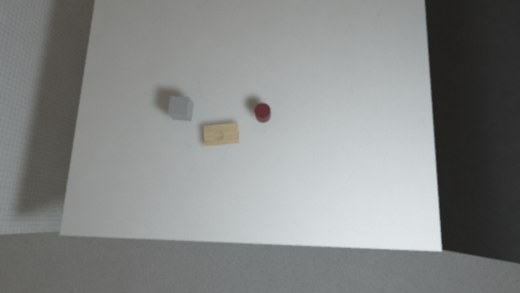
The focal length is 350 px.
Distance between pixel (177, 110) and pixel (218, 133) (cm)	9.2 centimetres
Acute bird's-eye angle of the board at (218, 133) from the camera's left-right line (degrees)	5°
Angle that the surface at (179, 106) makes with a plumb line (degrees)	90°
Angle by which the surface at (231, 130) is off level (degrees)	0°
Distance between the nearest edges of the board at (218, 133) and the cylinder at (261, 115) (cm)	3.8 centimetres
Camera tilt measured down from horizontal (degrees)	78°
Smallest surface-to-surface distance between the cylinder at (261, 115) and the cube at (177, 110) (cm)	12.9 centimetres
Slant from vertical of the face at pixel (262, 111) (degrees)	90°
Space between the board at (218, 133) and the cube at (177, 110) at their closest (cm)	3.1 centimetres
